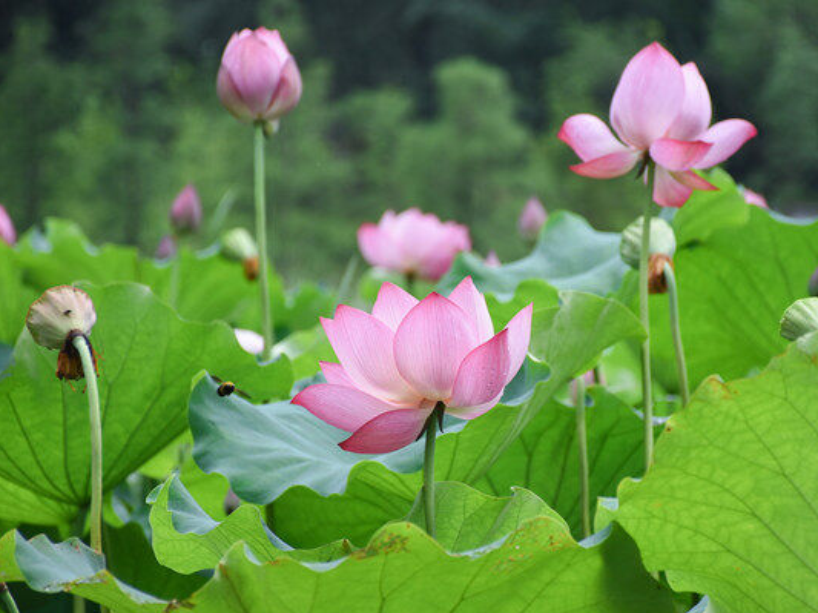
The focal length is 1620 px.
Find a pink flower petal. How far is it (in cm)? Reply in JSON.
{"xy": [341, 404], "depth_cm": 108.9}
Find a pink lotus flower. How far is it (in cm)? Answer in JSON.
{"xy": [415, 364], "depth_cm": 107.2}
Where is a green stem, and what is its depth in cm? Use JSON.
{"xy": [646, 331], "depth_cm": 123.8}
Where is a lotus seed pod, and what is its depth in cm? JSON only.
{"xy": [60, 317], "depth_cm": 117.5}
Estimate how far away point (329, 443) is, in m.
1.305
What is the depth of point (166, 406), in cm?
141.4
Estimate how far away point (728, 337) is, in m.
1.822
